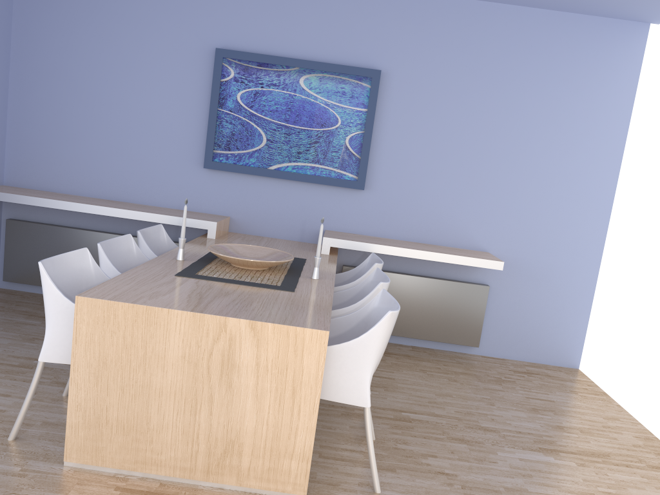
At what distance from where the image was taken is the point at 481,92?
14.2 ft

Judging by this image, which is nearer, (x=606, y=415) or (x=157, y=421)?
(x=157, y=421)

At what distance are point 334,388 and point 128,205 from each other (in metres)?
2.66

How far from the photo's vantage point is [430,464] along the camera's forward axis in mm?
2760

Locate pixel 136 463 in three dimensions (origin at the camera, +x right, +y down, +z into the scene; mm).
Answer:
(-789, 878, 2327)

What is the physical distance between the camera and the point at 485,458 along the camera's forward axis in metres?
2.89

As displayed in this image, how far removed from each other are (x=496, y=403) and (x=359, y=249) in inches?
53.8

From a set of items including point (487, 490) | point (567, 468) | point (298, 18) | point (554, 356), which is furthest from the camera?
point (554, 356)

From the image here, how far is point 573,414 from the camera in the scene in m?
3.64

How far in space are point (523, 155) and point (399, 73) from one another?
3.74 feet

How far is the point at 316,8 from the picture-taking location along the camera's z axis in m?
4.29

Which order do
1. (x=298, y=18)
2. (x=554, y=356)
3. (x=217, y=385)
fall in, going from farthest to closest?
1. (x=554, y=356)
2. (x=298, y=18)
3. (x=217, y=385)

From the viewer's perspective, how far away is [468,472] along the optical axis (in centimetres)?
273

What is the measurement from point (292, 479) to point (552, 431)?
177cm

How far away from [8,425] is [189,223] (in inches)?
72.6

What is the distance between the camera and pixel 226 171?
4483mm

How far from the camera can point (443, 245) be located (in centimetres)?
451

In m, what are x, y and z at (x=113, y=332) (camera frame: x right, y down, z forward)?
(-0.85, 0.34, 2.25)

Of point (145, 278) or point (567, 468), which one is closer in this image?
point (145, 278)

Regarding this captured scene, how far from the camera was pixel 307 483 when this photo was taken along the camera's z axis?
2.32 metres

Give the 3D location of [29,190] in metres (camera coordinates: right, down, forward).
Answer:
(-2.33, -0.44, 4.45)

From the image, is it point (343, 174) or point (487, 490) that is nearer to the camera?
point (487, 490)

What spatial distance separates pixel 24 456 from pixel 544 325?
372 centimetres
